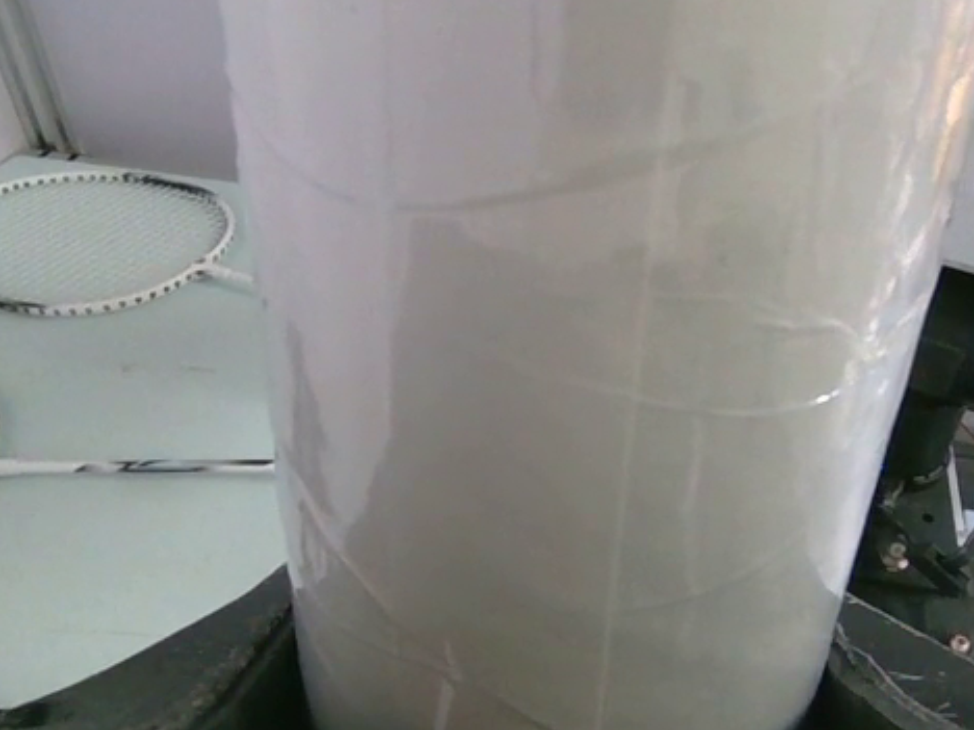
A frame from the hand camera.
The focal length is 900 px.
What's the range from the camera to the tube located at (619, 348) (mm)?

The depth is 59 millimeters.

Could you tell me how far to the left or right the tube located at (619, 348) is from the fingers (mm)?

5 millimeters right, approximately.

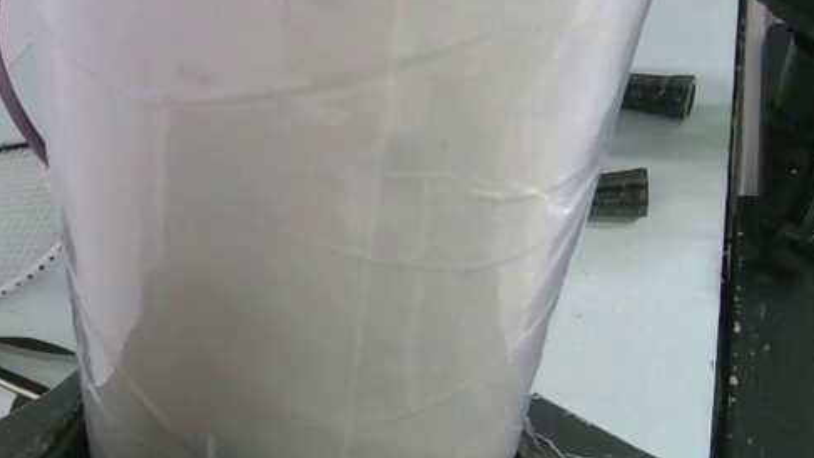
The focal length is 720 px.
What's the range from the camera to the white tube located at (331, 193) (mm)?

The depth is 59 millimeters.

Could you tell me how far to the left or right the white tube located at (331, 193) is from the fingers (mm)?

4 millimeters right, approximately.

